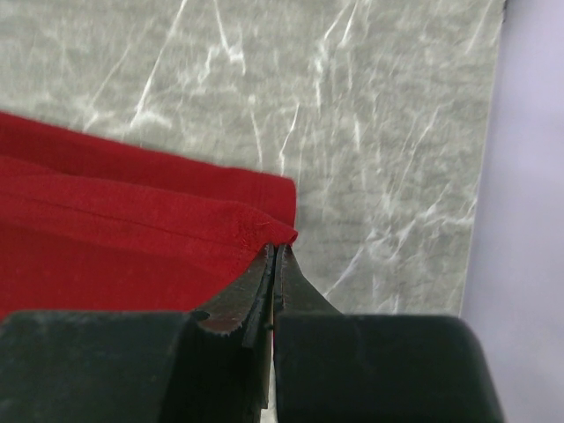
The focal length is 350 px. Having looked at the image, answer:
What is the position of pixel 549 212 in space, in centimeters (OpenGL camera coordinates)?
(18.8, -0.2, -24.8)

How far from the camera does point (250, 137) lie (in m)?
0.230

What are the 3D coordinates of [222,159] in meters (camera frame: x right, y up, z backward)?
(-0.043, 0.032, -0.225)

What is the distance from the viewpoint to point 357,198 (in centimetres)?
24.9

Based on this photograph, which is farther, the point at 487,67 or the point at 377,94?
the point at 487,67

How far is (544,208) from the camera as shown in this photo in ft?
0.828

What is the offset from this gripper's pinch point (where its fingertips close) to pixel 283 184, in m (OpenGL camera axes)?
(0.001, 0.035, -0.083)

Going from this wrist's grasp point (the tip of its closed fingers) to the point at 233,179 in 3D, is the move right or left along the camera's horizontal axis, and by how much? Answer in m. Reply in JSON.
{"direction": "left", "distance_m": 0.030}

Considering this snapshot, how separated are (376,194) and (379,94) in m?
0.073

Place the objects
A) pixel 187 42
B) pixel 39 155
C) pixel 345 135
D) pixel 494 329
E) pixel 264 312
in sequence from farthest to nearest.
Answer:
pixel 494 329 → pixel 345 135 → pixel 187 42 → pixel 39 155 → pixel 264 312

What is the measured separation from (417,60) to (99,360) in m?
0.288

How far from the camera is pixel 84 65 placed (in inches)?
8.04

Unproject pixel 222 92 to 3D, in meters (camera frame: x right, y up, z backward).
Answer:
(-0.043, 0.076, -0.225)

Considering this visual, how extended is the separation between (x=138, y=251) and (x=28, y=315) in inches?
7.17

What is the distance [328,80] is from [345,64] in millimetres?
18

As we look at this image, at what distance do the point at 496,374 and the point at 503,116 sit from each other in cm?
20.5

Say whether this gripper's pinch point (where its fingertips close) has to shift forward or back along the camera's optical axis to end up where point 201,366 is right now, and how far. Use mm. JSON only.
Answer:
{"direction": "back", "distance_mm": 108}

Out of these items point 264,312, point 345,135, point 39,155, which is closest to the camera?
point 264,312

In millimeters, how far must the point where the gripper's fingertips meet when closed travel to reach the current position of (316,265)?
97

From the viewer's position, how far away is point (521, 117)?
286 mm

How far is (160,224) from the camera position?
0.666ft

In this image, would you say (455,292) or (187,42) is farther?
(455,292)

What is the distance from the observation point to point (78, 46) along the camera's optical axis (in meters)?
0.204

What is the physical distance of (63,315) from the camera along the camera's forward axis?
0.035 metres

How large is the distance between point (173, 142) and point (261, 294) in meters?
0.155

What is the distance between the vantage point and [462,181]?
0.272 meters

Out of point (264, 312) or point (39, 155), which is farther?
point (39, 155)
